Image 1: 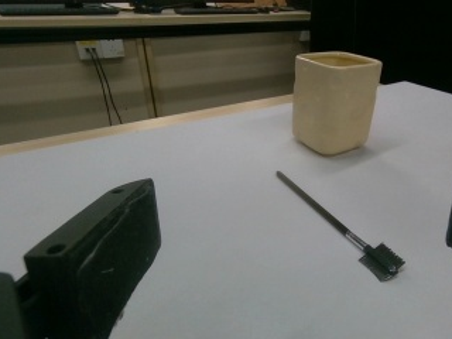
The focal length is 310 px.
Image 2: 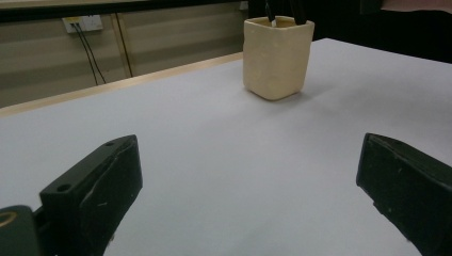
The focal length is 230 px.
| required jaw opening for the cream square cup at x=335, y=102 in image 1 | 9.9 centimeters. |
